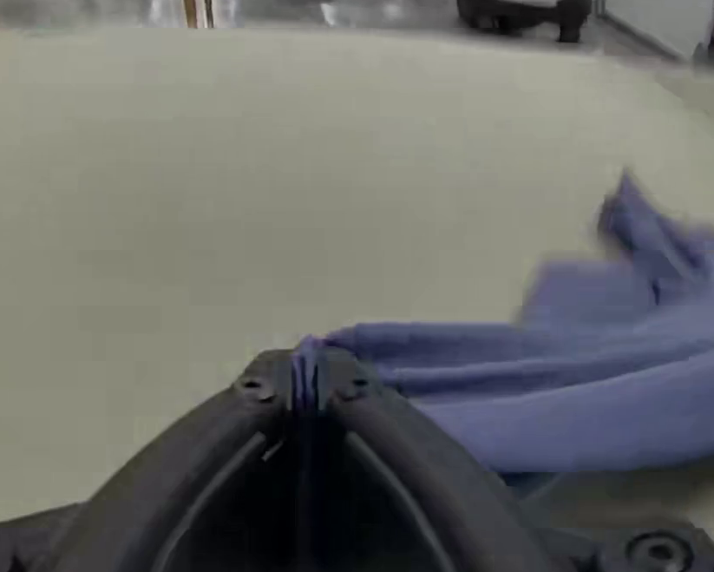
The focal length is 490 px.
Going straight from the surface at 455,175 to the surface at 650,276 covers 24.2 cm.
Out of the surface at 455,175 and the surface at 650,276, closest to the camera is the surface at 650,276.
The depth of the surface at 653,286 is 43.4 cm.
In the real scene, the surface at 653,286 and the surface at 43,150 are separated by 68.3 cm, point to point.
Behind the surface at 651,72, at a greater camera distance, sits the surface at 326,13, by 146.0 cm.
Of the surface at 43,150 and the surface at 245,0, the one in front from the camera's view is the surface at 43,150.
